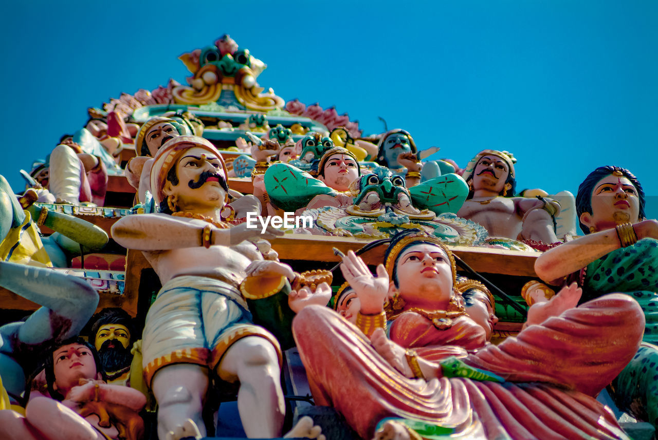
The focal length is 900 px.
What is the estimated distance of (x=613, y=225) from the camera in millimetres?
6539

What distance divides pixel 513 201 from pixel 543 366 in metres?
5.40

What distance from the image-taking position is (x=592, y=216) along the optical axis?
665 centimetres

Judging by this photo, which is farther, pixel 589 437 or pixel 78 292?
pixel 78 292

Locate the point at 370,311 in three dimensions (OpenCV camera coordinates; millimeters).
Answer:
(238, 530, 5172)

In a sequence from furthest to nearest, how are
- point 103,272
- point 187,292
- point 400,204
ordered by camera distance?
point 400,204
point 103,272
point 187,292

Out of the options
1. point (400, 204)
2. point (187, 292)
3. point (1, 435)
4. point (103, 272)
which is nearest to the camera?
point (1, 435)

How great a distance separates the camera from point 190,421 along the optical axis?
4367 mm

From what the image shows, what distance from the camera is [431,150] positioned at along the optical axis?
13.0 metres

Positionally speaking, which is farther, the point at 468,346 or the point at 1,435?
the point at 468,346

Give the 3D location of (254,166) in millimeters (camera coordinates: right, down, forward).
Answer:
(-1113, -803, 13352)

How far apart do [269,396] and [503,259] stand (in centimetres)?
308

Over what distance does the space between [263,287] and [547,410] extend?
69.5 inches

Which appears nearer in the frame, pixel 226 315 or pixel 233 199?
pixel 226 315

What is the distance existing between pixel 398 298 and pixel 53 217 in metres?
3.13

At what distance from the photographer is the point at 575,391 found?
485 centimetres

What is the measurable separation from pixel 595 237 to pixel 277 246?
2383 millimetres

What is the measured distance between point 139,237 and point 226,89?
45.9 ft

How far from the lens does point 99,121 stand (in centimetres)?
1683

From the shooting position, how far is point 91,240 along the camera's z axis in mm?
7367

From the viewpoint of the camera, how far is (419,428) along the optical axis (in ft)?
14.3

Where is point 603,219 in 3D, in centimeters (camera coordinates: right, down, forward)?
(201, 0, 658)

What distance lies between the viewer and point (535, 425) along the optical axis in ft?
15.1
